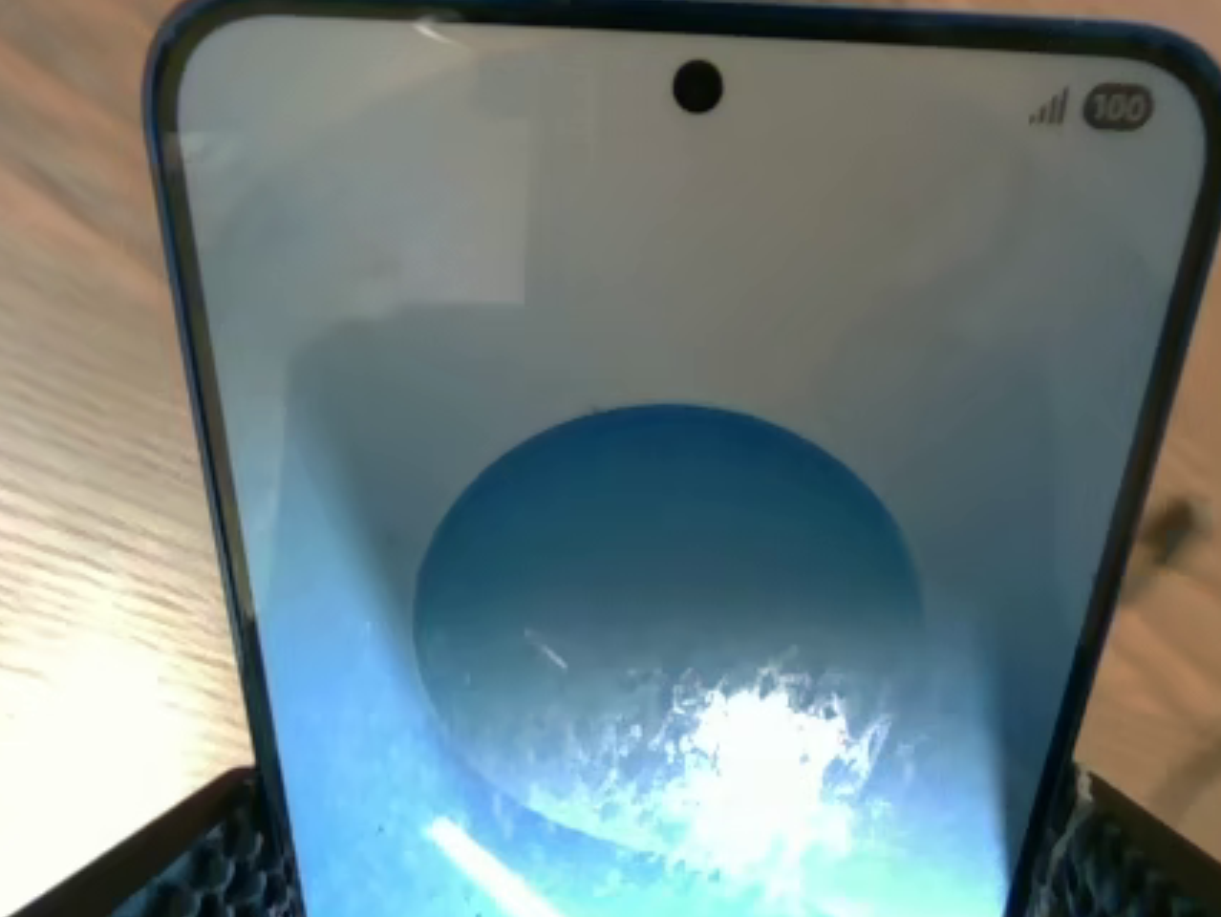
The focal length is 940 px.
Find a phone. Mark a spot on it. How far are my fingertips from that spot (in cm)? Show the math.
Where the fingertips would meet: pixel (660, 826), depth ≈ 9.5 cm
Phone: pixel (692, 290), depth ≈ 6.5 cm
Forward = object depth − fingertip depth = 6.5 − 9.5 = -3.0 cm
Right of the fingertips ≈ 0.2 cm
Down from the fingertips ≈ -4.8 cm
Straight-line distance = √(forward² + right² + down²) = √((-3.0)² + 0.2² + (-4.8)²) = 5.7 cm
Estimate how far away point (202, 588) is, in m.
0.18
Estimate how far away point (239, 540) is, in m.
0.07
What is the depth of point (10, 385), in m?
0.15
